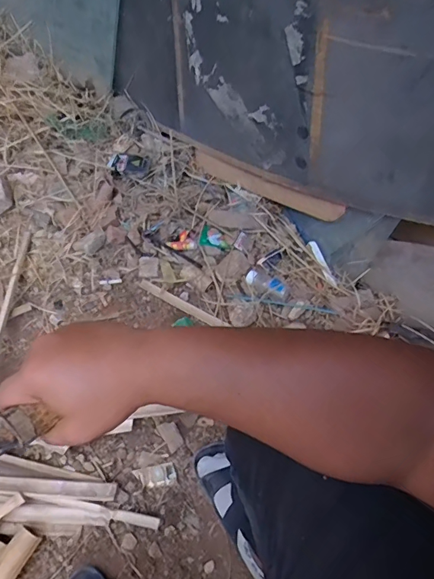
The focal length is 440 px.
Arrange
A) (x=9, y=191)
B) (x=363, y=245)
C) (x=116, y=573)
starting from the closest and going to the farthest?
(x=116, y=573) → (x=363, y=245) → (x=9, y=191)

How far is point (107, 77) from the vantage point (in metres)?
1.322

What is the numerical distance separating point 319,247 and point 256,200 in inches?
7.61

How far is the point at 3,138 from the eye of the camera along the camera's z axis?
48.81 inches

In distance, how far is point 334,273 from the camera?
0.958 meters

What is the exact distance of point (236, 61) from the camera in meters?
0.892

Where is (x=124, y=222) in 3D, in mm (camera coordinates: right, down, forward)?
(-233, -168, 1108)

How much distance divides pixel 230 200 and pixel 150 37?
0.497 meters

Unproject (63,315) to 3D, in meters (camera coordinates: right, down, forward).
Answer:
(-0.340, 0.058, 0.977)

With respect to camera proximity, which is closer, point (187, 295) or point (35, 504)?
point (35, 504)

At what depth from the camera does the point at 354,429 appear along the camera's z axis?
306 mm

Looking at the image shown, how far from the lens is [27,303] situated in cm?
97.0

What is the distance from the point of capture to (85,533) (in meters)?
0.715

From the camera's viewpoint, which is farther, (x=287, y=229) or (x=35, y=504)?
(x=287, y=229)

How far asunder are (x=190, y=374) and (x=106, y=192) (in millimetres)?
879

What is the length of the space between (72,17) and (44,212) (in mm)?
647

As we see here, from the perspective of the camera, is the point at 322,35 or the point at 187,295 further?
the point at 187,295

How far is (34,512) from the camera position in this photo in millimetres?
726

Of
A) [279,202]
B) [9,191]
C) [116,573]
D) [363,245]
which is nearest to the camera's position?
[116,573]

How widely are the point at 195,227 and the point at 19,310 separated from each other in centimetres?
43.7

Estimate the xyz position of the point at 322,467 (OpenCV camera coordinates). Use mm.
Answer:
(77, 129, 320)

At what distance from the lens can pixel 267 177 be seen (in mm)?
1000

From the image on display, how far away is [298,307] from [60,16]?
116.6cm
